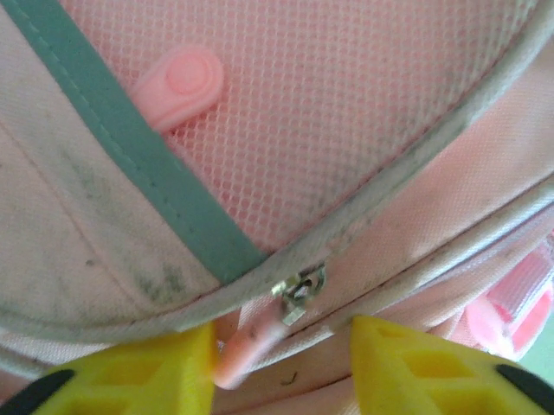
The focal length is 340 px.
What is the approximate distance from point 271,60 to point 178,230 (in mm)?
41

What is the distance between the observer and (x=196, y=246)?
0.070 m

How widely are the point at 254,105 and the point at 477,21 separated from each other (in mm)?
47

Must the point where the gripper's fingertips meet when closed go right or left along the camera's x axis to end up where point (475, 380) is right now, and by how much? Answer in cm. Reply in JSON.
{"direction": "right", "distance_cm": 3.3}

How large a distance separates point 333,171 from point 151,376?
53mm

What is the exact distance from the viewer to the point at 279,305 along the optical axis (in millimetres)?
77

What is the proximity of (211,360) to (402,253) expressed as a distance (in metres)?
0.054

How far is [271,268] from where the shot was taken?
68mm

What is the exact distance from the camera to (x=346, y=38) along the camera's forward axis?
7.0 centimetres

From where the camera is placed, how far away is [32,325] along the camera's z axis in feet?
0.239

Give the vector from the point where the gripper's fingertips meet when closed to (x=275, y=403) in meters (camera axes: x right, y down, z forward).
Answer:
(-0.002, 0.024, 0.008)

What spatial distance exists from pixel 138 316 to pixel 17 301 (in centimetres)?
2.7

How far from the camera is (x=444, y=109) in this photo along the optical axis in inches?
2.61

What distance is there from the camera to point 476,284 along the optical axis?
88 millimetres

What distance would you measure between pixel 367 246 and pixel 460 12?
0.053 m

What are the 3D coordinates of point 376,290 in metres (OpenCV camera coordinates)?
(0.024, 0.020, 0.083)

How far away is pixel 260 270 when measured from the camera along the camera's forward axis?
6.8 cm

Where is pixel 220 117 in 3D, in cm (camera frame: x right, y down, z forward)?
(-1.2, -1.9, 7.3)

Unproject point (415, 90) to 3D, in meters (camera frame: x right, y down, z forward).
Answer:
(0.028, -0.023, 0.068)

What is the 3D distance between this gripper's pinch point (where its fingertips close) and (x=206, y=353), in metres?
0.023

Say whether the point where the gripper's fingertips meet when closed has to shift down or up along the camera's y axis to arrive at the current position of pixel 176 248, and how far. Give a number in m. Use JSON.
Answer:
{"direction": "up", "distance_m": 0.026}

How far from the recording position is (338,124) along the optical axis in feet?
0.229
